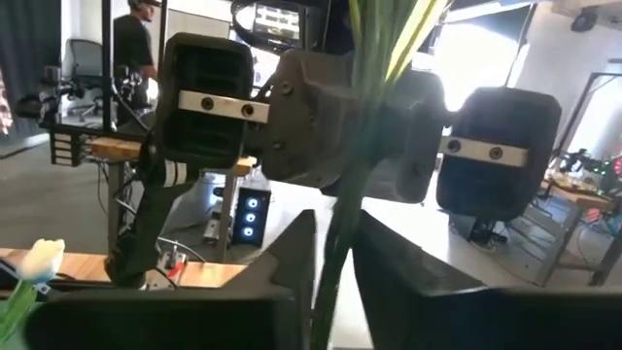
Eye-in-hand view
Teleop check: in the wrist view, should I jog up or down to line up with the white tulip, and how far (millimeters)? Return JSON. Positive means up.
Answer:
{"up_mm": -151}
